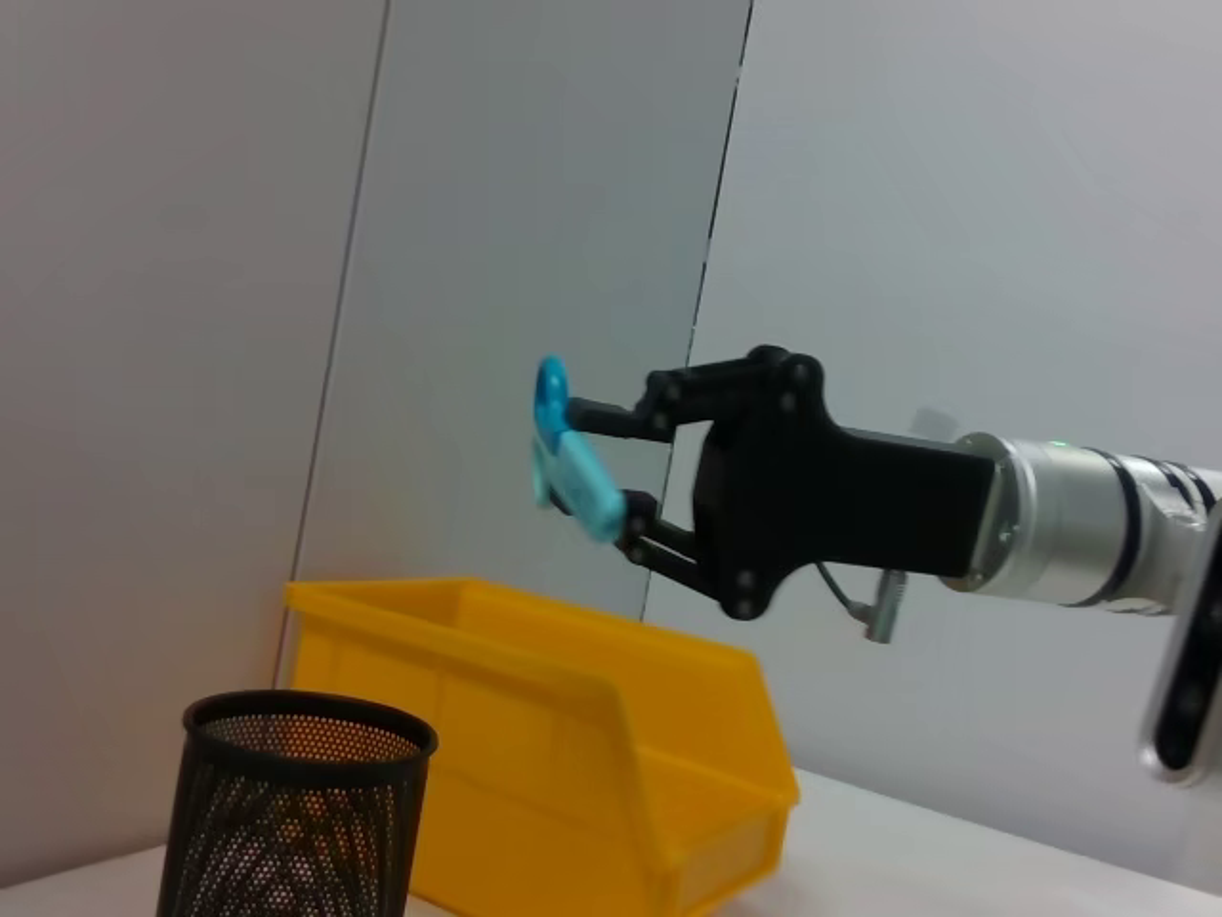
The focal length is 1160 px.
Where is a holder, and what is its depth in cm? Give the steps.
Pixel: (294, 803)
Opposite edges: (174, 795), (416, 829)
Size in pixels = √((416 − 174)² + (829 − 795)²) = 244 px
Real size ≈ 7.6 cm
Depth = focal length × real size ÷ size in pixels = 1160 × 7.6 ÷ 244 = 36.1 cm
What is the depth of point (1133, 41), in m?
0.805
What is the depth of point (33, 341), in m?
0.440
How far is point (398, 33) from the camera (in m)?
0.583
